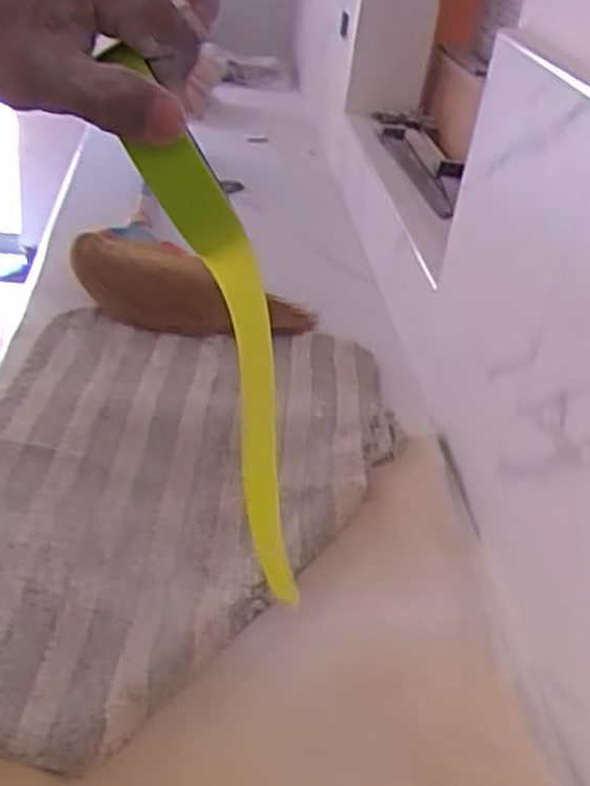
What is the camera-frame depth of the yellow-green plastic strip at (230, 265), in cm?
42.6
